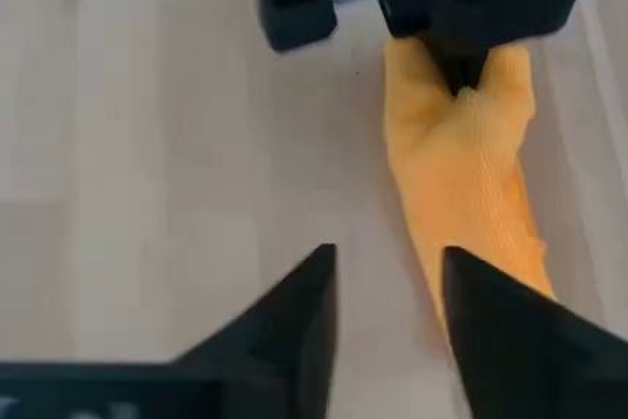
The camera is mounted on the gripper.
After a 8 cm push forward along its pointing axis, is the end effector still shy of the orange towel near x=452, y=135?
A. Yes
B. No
A
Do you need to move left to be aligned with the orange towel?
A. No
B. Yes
A
